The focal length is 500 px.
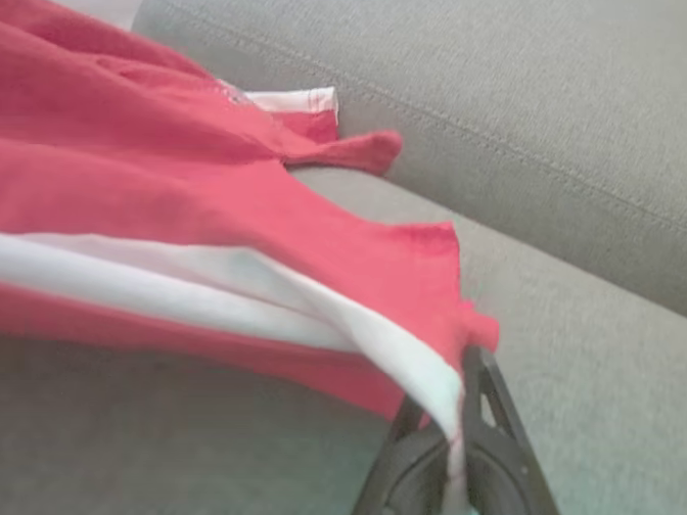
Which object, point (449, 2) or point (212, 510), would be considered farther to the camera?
point (449, 2)

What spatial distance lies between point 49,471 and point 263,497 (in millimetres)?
52

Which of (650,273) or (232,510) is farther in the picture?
(650,273)

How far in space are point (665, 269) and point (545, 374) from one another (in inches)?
9.49

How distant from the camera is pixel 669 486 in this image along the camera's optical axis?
0.137m

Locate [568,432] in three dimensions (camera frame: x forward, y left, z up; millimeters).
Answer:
(150, -73, -57)

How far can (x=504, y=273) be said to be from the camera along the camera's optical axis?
212 millimetres

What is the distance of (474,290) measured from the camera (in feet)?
0.648

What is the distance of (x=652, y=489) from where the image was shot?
0.136m

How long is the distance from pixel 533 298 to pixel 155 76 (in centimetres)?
20.9

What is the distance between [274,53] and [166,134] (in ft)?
0.706

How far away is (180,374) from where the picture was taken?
6.18 inches

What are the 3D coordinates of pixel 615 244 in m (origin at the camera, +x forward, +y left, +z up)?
(0.348, -0.201, 0.012)

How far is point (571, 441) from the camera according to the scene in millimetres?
147

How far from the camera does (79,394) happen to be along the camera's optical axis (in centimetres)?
15.0

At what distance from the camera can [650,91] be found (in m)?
0.417

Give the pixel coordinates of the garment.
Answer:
[51,191]

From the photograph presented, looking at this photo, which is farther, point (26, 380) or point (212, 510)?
point (26, 380)
